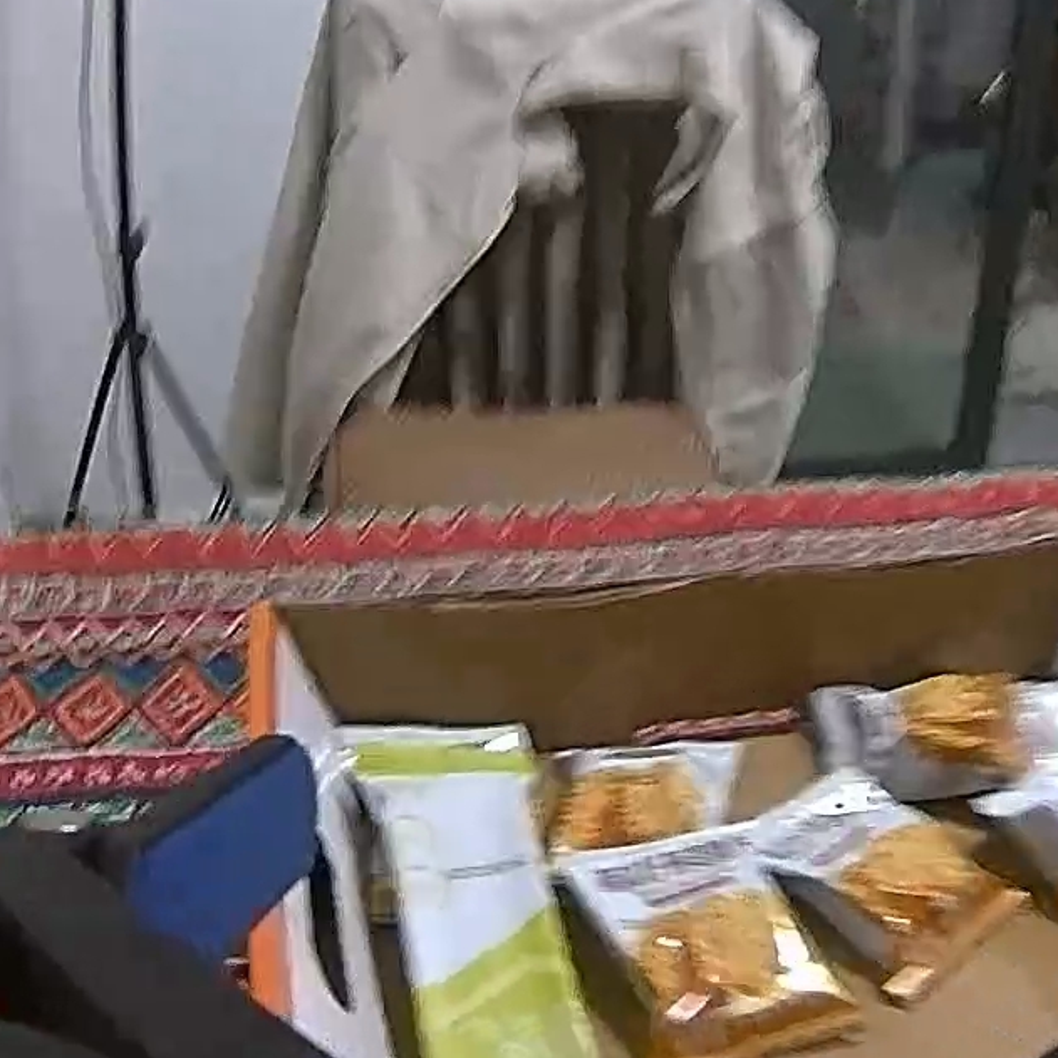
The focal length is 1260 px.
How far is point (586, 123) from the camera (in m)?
1.19
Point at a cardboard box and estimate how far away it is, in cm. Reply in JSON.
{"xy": [413, 455], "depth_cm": 115.3}
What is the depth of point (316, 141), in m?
1.13
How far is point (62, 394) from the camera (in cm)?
170.2
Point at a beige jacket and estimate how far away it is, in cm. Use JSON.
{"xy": [440, 84], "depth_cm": 112.0}
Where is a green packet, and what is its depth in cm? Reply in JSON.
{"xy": [497, 1000], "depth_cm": 29.8}
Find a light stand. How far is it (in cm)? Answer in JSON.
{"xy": [133, 357], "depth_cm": 154.1}
